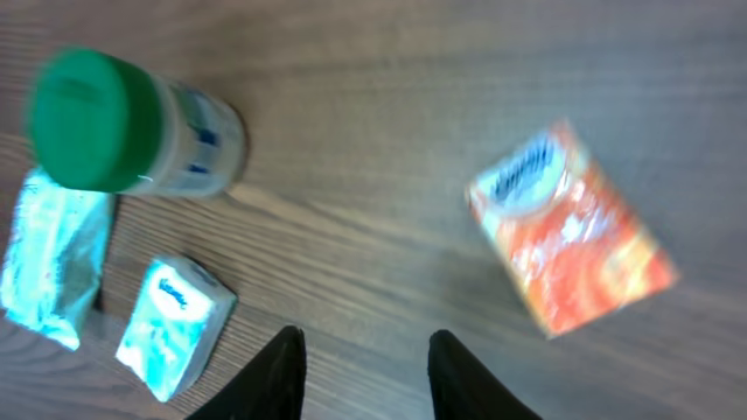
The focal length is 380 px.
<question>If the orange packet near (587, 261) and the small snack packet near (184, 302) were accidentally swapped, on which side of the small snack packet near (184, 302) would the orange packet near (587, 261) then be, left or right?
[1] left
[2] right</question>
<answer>[1] left</answer>
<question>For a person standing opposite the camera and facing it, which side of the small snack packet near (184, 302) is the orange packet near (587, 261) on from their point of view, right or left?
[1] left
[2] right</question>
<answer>[1] left</answer>
